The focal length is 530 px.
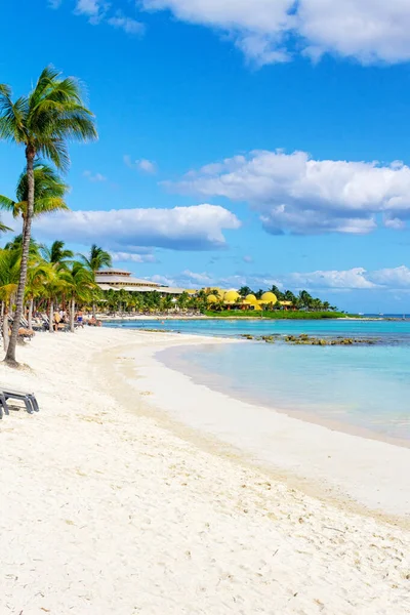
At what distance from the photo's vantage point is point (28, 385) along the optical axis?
14.1 meters

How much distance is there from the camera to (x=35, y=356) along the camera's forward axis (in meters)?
23.2

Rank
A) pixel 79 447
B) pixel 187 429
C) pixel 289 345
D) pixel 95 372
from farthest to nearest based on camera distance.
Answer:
pixel 289 345 > pixel 95 372 > pixel 187 429 > pixel 79 447

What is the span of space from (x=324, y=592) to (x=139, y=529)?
6.46ft

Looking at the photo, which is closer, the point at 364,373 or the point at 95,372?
the point at 95,372

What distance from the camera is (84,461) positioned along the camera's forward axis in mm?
7742

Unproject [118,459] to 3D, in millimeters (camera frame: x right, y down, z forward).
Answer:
(-1331, 2339, 8180)

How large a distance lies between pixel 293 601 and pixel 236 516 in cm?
187

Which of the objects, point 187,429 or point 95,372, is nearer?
point 187,429

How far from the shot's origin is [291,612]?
172 inches

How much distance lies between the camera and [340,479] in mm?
8836

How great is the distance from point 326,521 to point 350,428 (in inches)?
272

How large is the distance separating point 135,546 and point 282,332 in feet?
242

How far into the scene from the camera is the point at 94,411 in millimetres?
12578

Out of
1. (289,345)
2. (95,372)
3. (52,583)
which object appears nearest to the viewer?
(52,583)

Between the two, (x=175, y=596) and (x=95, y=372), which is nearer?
(x=175, y=596)

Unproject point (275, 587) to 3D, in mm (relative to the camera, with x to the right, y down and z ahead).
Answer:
(625, 2493, 4734)

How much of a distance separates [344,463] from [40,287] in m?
28.8

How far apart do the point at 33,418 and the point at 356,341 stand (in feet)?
171

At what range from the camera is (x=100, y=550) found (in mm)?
5004

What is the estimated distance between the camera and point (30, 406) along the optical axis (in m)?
10.3

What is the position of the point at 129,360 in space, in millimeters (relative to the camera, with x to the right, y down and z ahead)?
(-4273, 2994, 30188)

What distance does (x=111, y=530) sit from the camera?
549 centimetres
